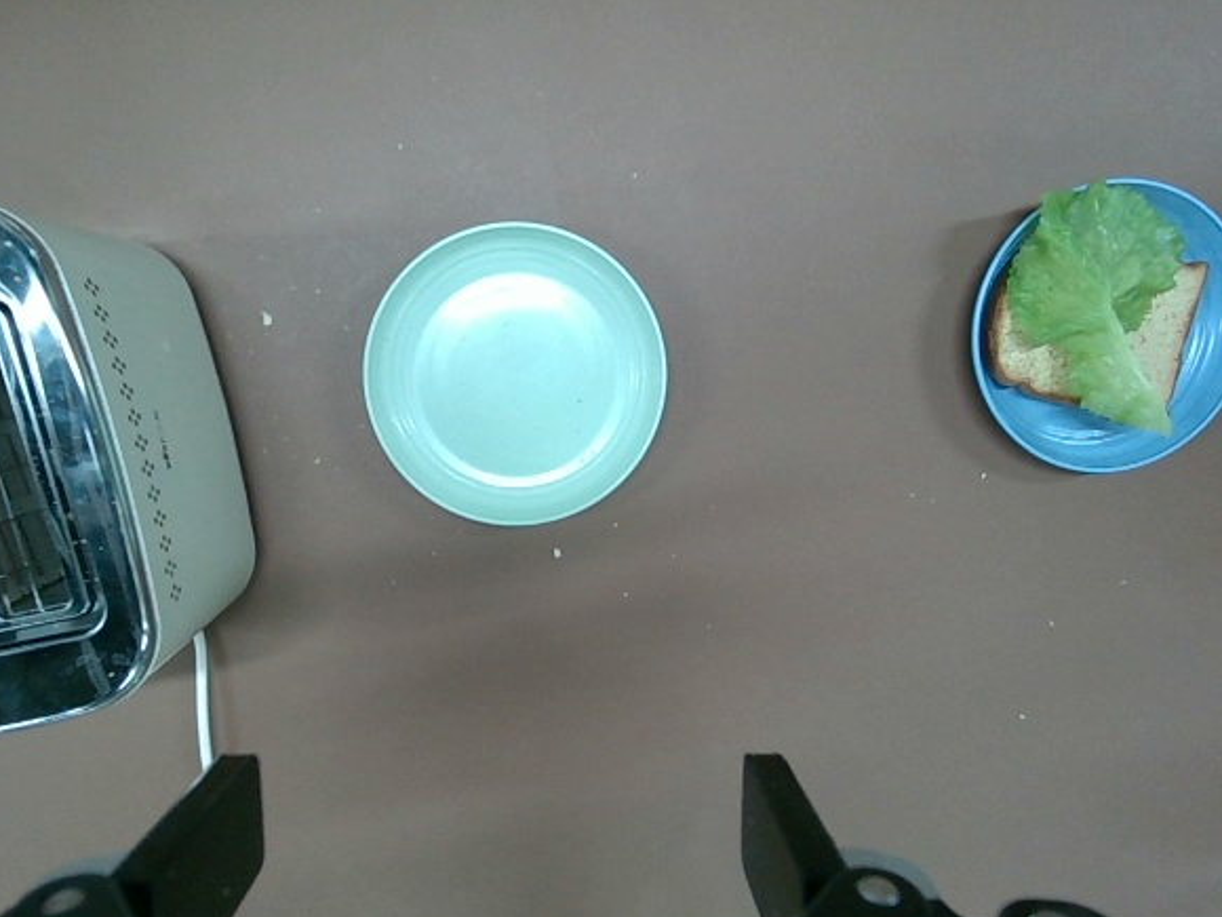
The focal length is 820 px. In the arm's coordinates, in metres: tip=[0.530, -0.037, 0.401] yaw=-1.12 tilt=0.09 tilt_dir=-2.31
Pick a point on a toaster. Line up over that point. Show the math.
Toaster: at (47, 367)
Spot straight below the gripper: (521, 453)
Gap right in the picture ≈ -0.212 m
Gap up in the picture ≈ 0.075 m
Picture right, in the arm's axes = (cos(yaw), sin(yaw)) = (cos(-1.12), sin(-1.12)) = (0.436, -0.900)
Picture up, in the arm's axes = (-sin(yaw), cos(yaw)) = (0.900, 0.436)
Move = gap right * picture right + gap up * picture up = -0.212 * (0.436, -0.900) + 0.075 * (0.900, 0.436) = (-0.025, 0.224) m
New position = tip + move = (0.530, -0.037) + (-0.025, 0.224) = (0.505, 0.187) m
Distance to move = sqrt((-0.025)^2 + 0.224^2) = 0.225 m
Lined up to begin with (within 0.02 m)? 0.225 >= 0.02, so no
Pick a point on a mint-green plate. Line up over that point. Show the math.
Mint-green plate: at (515, 363)
Spot straight below the gripper: (521, 453)
Gap right in the picture ≈ -0.003 m
Gap up in the picture ≈ 0.061 m
Picture right, in the arm's axes = (cos(yaw), sin(yaw)) = (cos(-1.12), sin(-1.12)) = (0.436, -0.900)
Picture up, in the arm's axes = (-sin(yaw), cos(yaw)) = (0.900, 0.436)
Move = gap right * picture right + gap up * picture up = -0.003 * (0.436, -0.900) + 0.061 * (0.900, 0.436) = (0.054, 0.029) m
New position = tip + move = (0.530, -0.037) + (0.054, 0.029) = (0.584, -0.008) m
Distance to move = sqrt(0.054^2 + 0.029^2) = 0.061 m
Lined up to begin with (within 0.02 m)? 0.061 >= 0.02, so no
